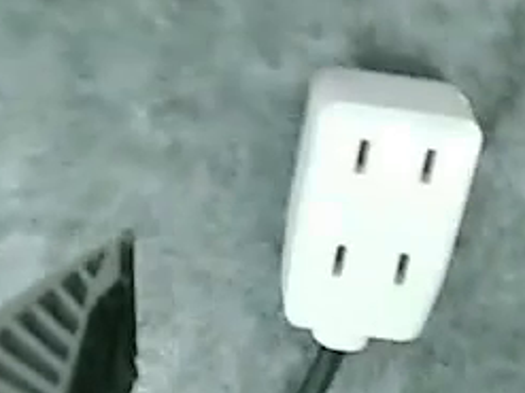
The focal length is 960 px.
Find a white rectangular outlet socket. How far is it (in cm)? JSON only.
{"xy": [383, 207], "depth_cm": 17.3}
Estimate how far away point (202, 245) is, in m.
0.200
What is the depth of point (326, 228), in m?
0.176
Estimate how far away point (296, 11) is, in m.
0.182
